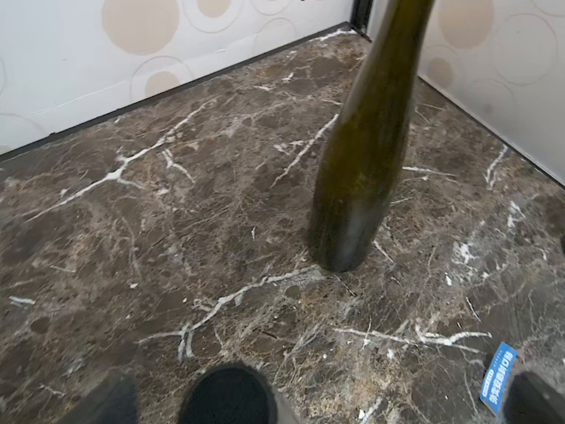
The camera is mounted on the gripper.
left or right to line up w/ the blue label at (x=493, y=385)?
Right.

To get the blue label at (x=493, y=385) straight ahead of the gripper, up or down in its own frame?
Down.

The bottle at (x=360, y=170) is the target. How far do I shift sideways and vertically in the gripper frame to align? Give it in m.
0.033 m to the right and 0.043 m down.

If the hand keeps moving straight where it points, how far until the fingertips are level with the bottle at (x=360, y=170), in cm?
21.6 cm.

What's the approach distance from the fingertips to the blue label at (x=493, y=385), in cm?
18.6 cm.

